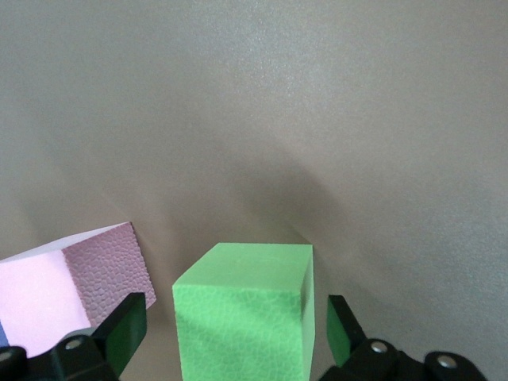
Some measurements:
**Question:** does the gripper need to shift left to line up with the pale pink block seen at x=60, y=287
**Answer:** yes

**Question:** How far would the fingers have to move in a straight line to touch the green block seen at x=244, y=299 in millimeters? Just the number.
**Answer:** 36

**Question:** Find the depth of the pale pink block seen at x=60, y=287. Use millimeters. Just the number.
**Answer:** 161

